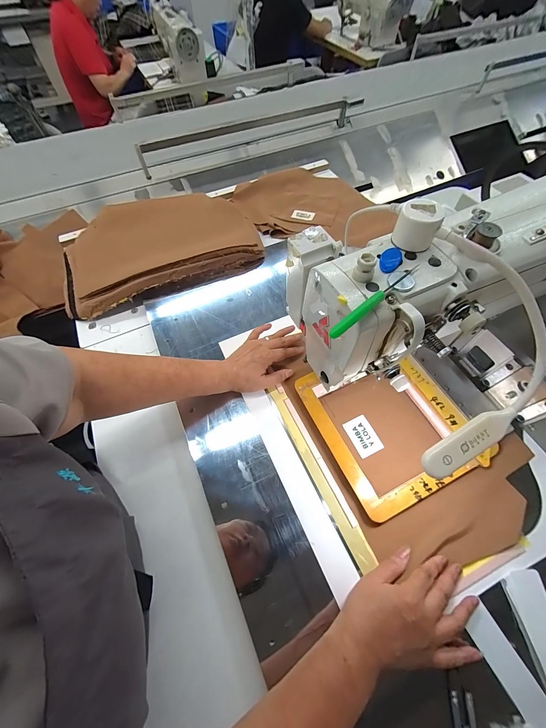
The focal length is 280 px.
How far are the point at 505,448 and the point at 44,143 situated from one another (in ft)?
5.47

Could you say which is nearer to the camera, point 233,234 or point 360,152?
point 233,234

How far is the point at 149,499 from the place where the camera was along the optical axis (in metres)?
0.43

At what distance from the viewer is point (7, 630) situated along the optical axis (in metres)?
0.17

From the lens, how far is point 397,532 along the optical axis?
1.252 feet

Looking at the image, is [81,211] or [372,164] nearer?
[81,211]

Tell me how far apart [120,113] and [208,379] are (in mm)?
1840

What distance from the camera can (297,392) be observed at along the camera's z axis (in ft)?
1.55

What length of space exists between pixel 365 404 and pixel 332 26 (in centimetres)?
269.0

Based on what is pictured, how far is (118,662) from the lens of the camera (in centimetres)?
19.7

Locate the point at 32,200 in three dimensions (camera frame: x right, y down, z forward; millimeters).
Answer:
(-737, -501, 855)

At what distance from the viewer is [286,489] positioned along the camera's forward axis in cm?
41.5

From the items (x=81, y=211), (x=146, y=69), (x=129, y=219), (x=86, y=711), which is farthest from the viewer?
(x=146, y=69)

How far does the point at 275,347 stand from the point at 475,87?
1539 millimetres

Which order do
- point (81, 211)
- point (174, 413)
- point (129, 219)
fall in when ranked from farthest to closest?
point (81, 211)
point (129, 219)
point (174, 413)

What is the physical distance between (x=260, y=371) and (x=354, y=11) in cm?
251.7

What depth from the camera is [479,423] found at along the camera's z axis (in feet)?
0.90

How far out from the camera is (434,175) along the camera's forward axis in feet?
3.66

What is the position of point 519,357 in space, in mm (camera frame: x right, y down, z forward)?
(338, -9, 383)

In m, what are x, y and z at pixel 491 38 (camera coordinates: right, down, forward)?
(1.119, -1.666, 1.429)

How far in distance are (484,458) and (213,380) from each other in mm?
413

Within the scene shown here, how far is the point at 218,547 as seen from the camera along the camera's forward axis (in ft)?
1.29

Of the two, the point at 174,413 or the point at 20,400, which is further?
the point at 174,413
